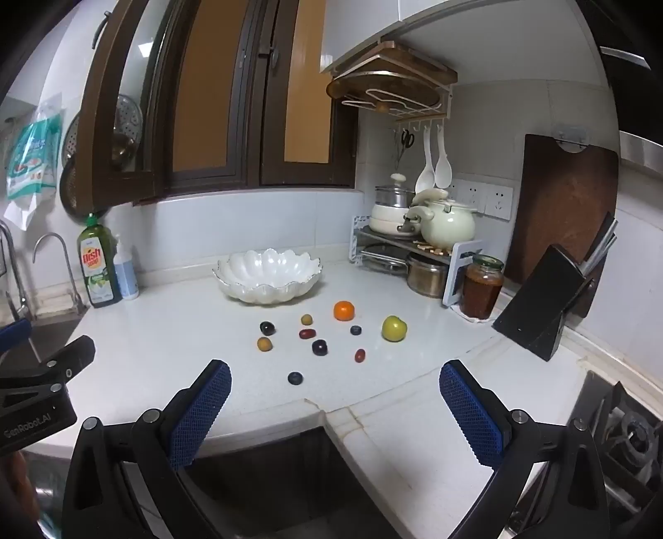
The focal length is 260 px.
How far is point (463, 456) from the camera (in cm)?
23.4
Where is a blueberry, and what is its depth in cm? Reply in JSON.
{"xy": [295, 378], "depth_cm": 35.7}
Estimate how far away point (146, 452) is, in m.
0.043
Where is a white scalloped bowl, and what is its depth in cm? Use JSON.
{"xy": [267, 276], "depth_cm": 72.0}
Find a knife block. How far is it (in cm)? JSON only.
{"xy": [547, 302], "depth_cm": 38.1}
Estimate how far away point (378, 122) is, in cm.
77.1
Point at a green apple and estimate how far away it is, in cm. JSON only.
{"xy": [394, 328], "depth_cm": 45.2}
